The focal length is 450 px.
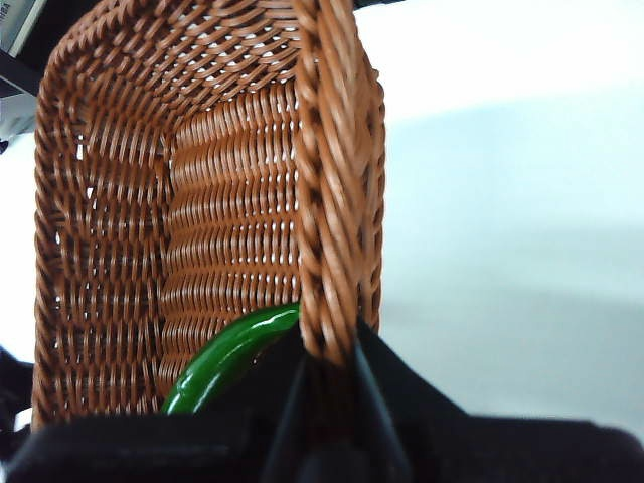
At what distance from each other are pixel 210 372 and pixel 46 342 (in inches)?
4.31

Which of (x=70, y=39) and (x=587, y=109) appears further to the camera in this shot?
(x=587, y=109)

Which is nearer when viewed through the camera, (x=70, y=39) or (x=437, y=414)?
(x=437, y=414)

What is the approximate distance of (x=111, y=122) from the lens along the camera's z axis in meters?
0.25

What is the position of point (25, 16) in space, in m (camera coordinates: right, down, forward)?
(-0.330, -0.243, 0.489)

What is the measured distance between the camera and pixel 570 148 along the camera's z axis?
314 mm

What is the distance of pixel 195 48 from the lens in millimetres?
215

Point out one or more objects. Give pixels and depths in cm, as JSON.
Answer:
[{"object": "cucumber", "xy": [229, 356], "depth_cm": 16.8}]

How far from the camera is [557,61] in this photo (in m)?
0.34

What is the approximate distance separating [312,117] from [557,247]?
0.783ft

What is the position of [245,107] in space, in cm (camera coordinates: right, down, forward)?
(-4.4, -6.9, 23.5)

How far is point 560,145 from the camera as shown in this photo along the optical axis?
0.32m

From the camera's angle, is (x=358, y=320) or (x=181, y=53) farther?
(x=181, y=53)

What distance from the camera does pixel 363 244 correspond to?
125mm

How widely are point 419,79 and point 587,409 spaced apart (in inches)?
11.35

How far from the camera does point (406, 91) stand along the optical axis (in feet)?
1.34

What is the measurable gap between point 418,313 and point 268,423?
260mm

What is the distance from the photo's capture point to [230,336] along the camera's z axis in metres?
0.17
